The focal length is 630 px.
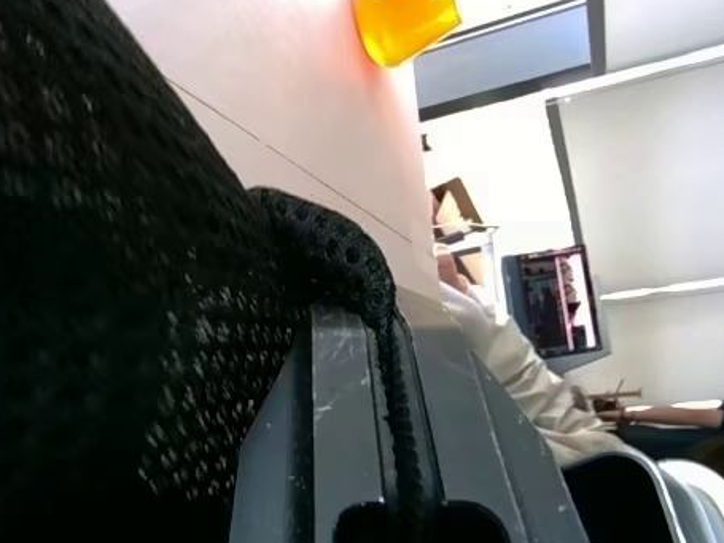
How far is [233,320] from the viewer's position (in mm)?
84

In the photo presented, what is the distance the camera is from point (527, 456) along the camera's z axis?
0.216 feet

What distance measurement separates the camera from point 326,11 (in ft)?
1.660

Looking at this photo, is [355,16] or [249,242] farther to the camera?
[355,16]

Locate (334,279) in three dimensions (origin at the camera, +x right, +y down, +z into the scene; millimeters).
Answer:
(-4, 1, 88)

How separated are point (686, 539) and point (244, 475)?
0.075 meters

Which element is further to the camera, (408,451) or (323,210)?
(323,210)

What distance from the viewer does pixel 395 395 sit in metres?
0.070

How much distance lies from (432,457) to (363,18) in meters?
0.568

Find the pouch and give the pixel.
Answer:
(7, 289)

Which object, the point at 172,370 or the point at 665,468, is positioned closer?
the point at 172,370

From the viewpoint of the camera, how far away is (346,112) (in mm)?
513

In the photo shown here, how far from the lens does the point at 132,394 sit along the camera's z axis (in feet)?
0.249

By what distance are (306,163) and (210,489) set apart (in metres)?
0.346

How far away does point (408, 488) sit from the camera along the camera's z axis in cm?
6.2

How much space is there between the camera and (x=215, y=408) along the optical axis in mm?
85

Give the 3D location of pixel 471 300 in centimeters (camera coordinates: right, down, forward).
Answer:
(16.3, 4.3, 96.5)

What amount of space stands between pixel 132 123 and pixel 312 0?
1.477ft
